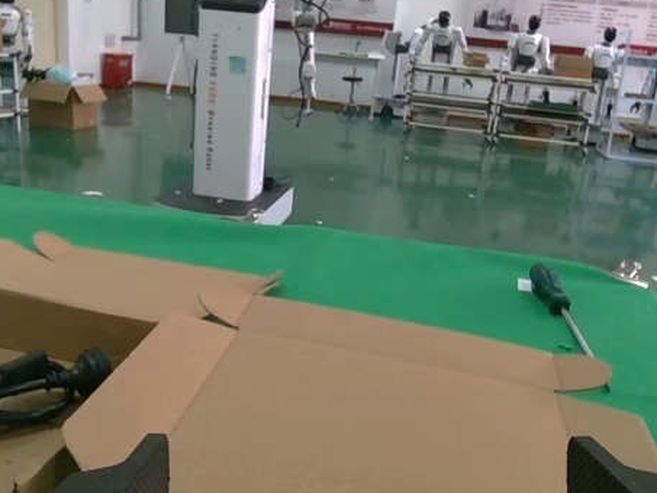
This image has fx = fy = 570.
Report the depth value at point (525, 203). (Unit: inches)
157.9
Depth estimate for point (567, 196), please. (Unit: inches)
169.5
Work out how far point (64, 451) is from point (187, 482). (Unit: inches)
2.7
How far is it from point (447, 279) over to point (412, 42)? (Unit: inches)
237.1
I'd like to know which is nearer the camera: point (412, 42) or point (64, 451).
point (64, 451)
